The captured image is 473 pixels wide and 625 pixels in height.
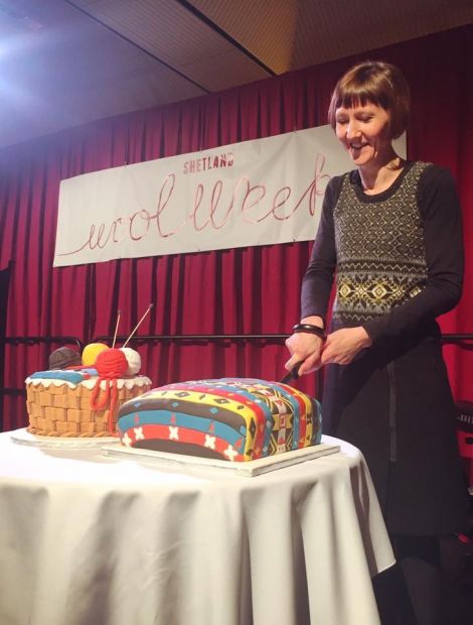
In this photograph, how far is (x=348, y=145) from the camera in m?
1.10

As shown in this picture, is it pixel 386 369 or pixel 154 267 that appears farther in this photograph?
pixel 154 267

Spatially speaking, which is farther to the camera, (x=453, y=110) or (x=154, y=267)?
(x=154, y=267)

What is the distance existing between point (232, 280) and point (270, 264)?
0.25 m

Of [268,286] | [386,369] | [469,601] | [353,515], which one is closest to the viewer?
[353,515]

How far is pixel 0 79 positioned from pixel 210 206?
59.8 inches

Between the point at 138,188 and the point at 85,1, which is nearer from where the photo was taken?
the point at 85,1

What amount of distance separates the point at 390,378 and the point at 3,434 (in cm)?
72

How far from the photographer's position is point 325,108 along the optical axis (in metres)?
2.94

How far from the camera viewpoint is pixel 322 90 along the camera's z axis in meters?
2.96

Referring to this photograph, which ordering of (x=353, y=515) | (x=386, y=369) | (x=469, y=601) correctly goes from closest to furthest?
(x=353, y=515)
(x=386, y=369)
(x=469, y=601)

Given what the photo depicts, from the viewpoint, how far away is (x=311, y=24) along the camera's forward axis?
2.60 meters

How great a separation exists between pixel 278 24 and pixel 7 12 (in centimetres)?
134

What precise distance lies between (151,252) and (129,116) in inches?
40.6

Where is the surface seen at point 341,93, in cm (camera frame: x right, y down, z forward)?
(22, -45, 108)

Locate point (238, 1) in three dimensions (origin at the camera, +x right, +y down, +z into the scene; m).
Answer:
(0.01, -1.43, 2.43)

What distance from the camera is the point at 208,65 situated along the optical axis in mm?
3004

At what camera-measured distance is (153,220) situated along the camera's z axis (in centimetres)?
340

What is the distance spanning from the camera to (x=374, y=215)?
3.60 feet

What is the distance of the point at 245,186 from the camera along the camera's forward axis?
10.1ft

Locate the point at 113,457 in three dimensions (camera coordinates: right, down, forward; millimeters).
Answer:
(-174, 204, 743)

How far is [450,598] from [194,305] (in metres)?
2.09

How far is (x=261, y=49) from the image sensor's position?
2842 millimetres
